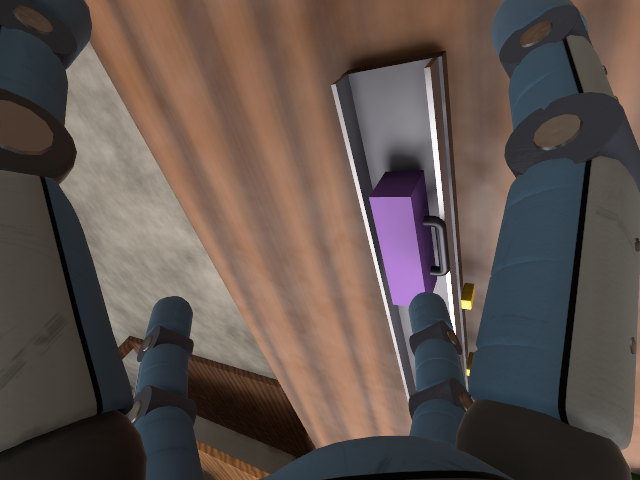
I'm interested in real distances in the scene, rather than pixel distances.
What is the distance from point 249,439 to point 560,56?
12.555ft

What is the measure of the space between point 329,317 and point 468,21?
0.837 ft

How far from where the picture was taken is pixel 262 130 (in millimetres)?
243

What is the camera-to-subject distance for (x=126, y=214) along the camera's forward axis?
6.075 feet

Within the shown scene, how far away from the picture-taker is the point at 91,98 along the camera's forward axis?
1419 millimetres

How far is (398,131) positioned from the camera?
0.192 metres

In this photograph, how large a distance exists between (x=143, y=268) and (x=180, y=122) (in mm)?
2116

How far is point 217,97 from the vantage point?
0.243 m

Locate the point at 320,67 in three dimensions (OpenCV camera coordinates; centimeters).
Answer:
(0.0, -9.4, 20.0)

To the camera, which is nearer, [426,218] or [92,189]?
[426,218]

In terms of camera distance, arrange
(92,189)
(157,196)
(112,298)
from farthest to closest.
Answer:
(112,298), (92,189), (157,196)

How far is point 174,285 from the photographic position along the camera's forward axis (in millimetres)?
2114

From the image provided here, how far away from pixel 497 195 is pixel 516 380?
17.7cm

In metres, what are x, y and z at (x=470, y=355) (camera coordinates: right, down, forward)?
(0.111, 0.085, 0.270)

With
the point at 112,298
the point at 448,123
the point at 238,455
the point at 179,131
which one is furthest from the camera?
the point at 238,455

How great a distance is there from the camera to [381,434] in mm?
450

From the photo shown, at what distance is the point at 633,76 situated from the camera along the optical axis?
0.481 ft

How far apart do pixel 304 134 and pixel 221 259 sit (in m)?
0.180

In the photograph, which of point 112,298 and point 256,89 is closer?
point 256,89

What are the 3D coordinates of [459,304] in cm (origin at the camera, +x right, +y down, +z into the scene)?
(9.5, 4.4, 24.9)

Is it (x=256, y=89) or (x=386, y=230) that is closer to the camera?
(x=386, y=230)

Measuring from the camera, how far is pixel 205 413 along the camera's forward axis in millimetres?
3354

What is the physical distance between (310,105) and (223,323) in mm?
2083
